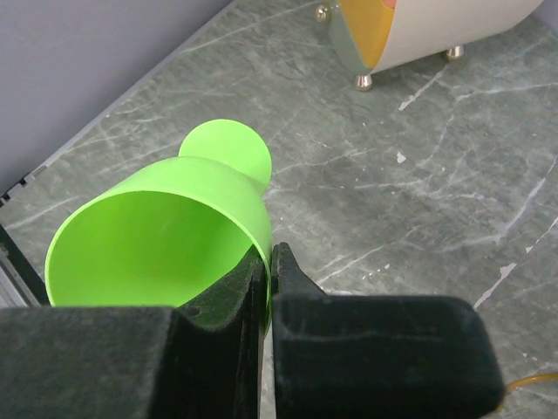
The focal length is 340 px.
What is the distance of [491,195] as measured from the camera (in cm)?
41.1

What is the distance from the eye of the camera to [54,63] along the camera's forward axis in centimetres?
40.6

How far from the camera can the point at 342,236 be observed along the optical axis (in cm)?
41.3

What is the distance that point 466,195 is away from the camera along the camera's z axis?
413 mm

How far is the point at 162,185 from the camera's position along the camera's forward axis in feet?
0.370

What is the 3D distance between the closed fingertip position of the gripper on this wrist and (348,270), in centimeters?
27.2

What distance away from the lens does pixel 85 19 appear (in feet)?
1.295

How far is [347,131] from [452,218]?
6.55 inches

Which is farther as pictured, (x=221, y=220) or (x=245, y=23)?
(x=245, y=23)

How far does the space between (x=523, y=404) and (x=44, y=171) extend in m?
0.643

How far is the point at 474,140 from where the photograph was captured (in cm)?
42.6

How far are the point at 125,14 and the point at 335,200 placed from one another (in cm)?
35.1

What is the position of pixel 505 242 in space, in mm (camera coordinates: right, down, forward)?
(258, 41, 399)

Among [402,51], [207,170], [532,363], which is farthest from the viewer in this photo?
[532,363]

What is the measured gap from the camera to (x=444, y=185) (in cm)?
41.7

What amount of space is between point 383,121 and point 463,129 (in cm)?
10.0

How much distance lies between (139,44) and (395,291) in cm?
46.9

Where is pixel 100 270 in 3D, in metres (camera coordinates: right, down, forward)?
(-0.080, 0.027, 0.147)

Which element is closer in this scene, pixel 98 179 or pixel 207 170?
pixel 207 170

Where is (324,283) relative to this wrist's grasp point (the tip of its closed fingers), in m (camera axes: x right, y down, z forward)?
(0.049, 0.073, 0.254)

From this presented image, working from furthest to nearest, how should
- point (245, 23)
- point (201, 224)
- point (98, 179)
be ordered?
point (245, 23)
point (98, 179)
point (201, 224)

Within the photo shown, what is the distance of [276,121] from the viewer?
1.474 ft

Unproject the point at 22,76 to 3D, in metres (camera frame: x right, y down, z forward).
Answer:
(-0.303, -0.150, 0.390)

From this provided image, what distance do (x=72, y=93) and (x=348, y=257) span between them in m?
0.418

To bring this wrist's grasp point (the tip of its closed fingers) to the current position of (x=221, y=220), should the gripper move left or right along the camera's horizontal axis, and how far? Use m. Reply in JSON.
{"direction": "left", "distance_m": 0.034}

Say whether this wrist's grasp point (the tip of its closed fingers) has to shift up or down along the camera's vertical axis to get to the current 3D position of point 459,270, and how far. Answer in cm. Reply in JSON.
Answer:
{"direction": "down", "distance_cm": 5.6}
